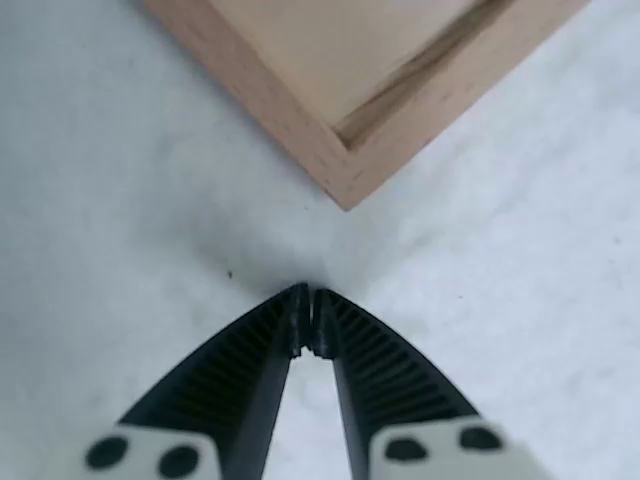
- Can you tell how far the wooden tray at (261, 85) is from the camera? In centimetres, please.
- approx. 8.7 cm
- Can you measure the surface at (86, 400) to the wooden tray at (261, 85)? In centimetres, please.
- approx. 10.6 cm
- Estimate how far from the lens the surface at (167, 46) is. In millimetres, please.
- approx. 93 mm
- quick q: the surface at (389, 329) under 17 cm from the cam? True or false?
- true
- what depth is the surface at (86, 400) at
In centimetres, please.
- approx. 13.2 cm
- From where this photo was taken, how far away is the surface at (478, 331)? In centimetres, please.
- approx. 11.9 cm
